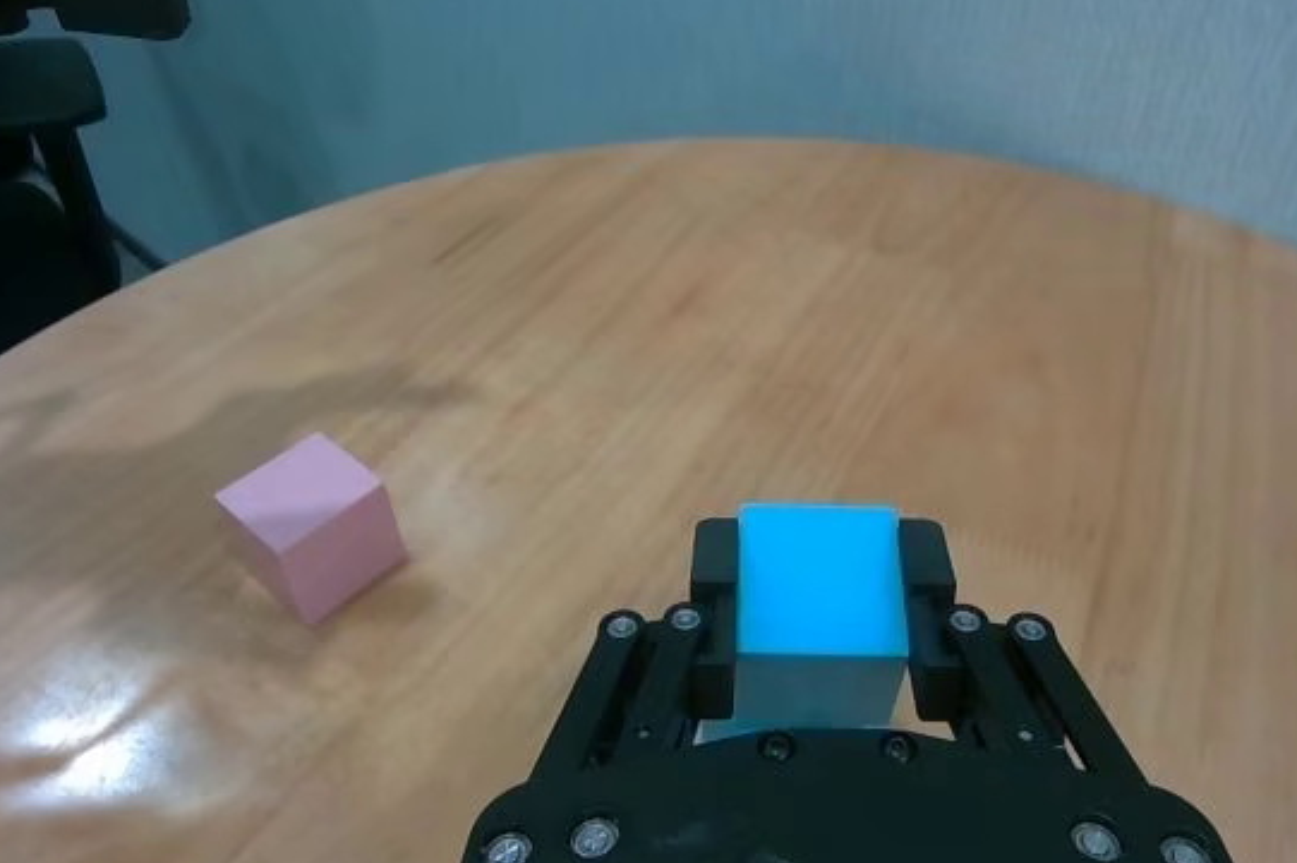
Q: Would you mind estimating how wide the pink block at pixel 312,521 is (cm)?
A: ~3.8 cm
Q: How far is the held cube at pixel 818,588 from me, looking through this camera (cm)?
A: ~15.4 cm
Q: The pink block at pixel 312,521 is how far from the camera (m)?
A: ~0.232 m
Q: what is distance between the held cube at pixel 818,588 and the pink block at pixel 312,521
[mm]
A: ~143 mm
